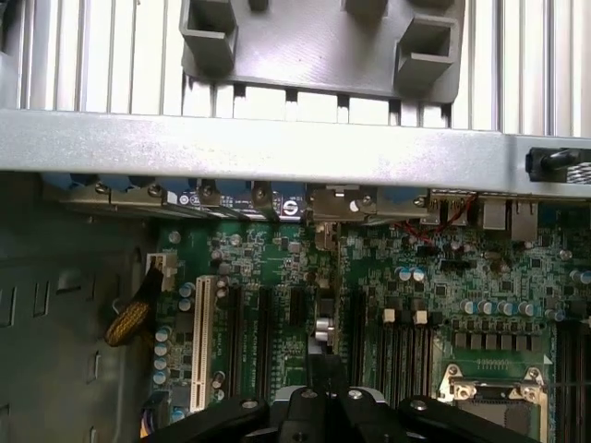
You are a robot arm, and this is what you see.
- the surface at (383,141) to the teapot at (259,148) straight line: Not in the image
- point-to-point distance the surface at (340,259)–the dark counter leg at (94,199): Not in frame
